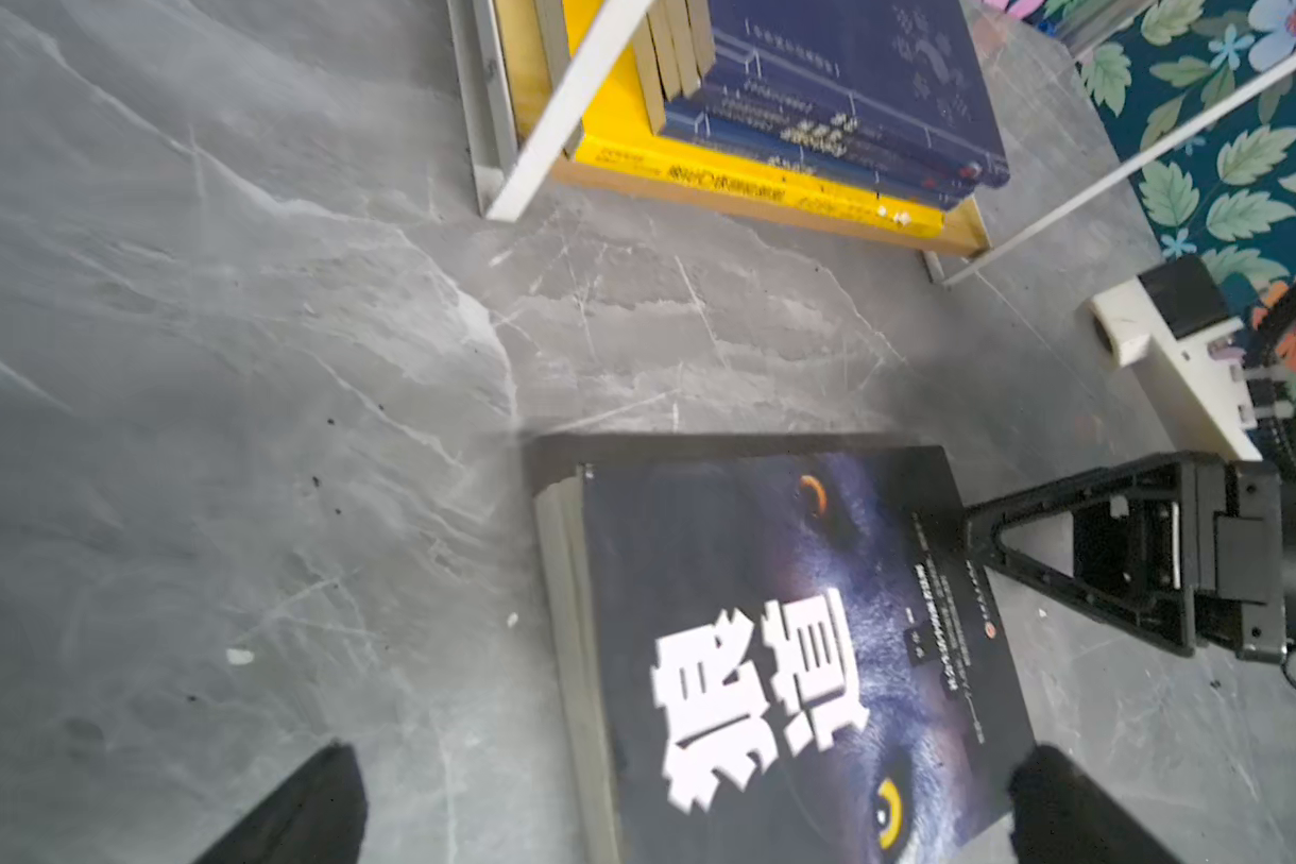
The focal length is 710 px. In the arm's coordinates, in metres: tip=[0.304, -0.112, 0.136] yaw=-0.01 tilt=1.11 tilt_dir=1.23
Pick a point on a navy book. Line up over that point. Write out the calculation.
Navy book: pixel (823, 4)
Spot straight below the gripper: (436, 809)
Error right in the picture ≈ 0.074 m
Error up in the picture ≈ 0.256 m
Picture right, in the arm's axes = (cos(yaw), sin(yaw)) = (cos(-0.01), sin(-0.01)) = (1.000, -0.010)
Picture up, in the arm's axes = (-sin(yaw), cos(yaw)) = (0.010, 1.000)
Move = error right · picture right + error up · picture up = 0.074 · (1.000, -0.010) + 0.256 · (0.010, 1.000) = (0.077, 0.255) m
New position = tip + move = (0.304, -0.112) + (0.077, 0.255) = (0.381, 0.143) m
Distance to move = √(0.077² + 0.255²) = 0.266 m
Lined up already (within 0.02 m)? 0.266 ≥ 0.02, so no
